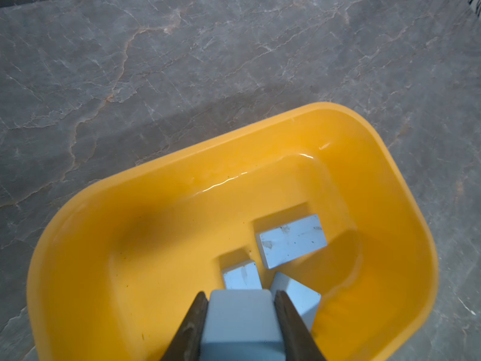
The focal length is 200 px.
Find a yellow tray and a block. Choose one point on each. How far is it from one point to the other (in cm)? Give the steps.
Yellow tray: pixel (137, 243), depth ≈ 16.7 cm
Block: pixel (294, 239), depth ≈ 17.9 cm
Offset across the image ≈ 13.2 cm
Depth offset = 17.9 - 16.7 = 1.2 cm
Straight-line distance = √(offset across the image² + depth offset²) = √(13.2² + 1.2²) = 13.3 cm
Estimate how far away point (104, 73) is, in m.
0.20
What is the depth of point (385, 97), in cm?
26.6
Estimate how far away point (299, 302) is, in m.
0.15
